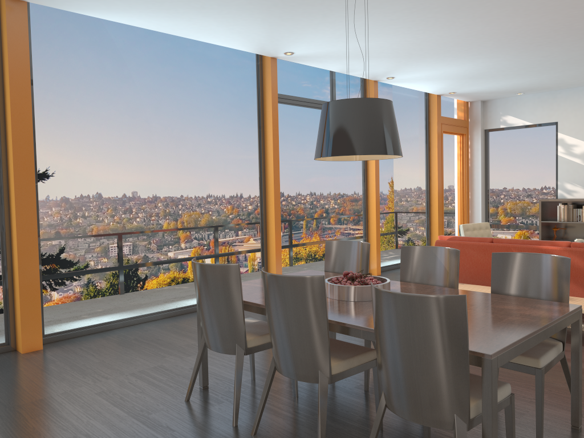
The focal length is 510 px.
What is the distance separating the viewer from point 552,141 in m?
9.47

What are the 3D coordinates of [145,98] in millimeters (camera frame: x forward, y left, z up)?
(5543, 1610, 1268)

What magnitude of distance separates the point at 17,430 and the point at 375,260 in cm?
603

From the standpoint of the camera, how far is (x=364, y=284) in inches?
127

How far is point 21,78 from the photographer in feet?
14.8

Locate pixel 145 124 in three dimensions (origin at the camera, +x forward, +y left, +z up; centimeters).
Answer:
(555, 161, 99)

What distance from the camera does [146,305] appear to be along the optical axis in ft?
18.3

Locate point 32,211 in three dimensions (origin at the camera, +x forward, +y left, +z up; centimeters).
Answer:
(458, 235, 3)

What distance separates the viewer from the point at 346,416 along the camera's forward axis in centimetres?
313

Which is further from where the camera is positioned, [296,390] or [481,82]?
[481,82]

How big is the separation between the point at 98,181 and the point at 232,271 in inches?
108

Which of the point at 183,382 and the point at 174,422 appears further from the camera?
the point at 183,382

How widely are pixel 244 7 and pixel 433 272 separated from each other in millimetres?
3000

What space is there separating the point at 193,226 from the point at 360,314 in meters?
3.59

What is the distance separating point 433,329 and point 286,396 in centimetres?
171

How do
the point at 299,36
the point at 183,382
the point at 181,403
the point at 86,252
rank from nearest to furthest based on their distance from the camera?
1. the point at 181,403
2. the point at 183,382
3. the point at 86,252
4. the point at 299,36

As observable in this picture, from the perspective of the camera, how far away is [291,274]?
4.19 meters

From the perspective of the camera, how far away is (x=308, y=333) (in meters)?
2.62

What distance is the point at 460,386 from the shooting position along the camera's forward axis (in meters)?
2.07

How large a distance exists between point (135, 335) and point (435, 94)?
7.04m

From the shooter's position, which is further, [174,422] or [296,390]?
[296,390]

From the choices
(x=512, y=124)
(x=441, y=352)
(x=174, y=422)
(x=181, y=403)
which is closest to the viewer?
(x=441, y=352)

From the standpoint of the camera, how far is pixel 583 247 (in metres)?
4.78
